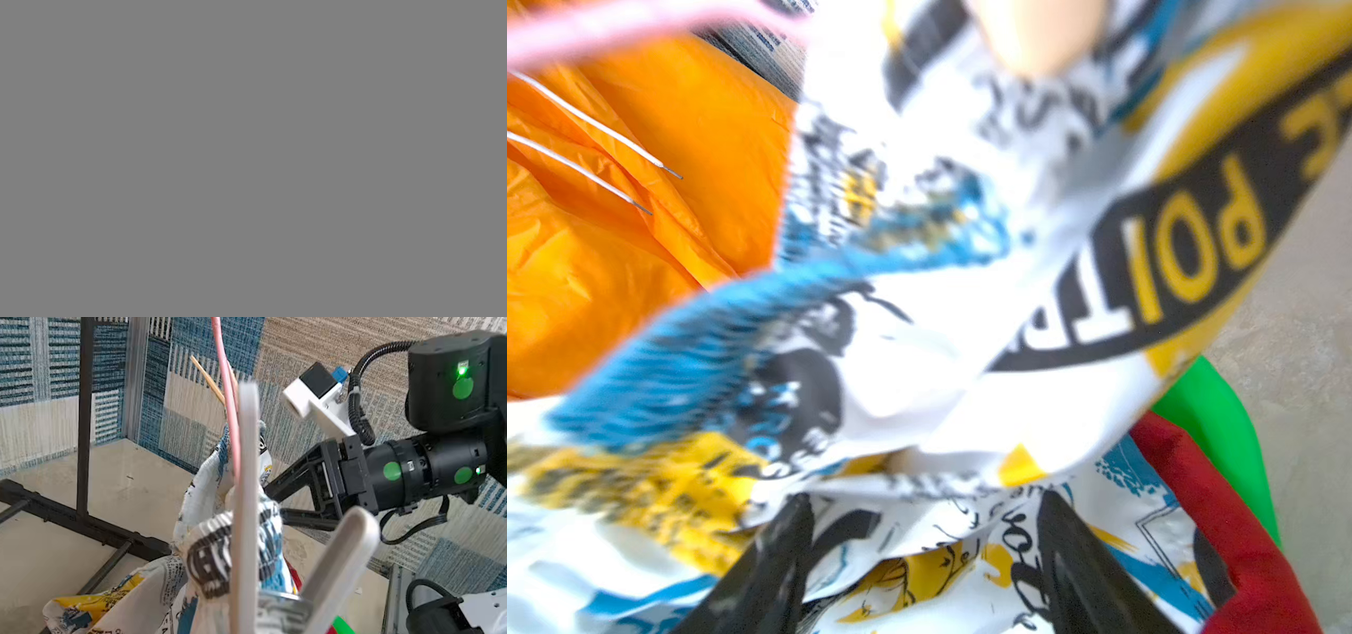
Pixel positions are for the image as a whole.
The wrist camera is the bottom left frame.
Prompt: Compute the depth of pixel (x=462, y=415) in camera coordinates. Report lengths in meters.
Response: It's 0.265 metres away.

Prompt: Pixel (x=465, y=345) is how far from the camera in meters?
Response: It's roughly 0.249 metres from the lens.

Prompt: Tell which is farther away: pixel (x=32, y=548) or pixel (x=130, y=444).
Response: Farther: pixel (x=130, y=444)

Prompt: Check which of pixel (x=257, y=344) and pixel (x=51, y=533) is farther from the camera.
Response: Looks like pixel (x=257, y=344).

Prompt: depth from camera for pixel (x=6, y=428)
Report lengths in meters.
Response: The depth is 0.670 metres.

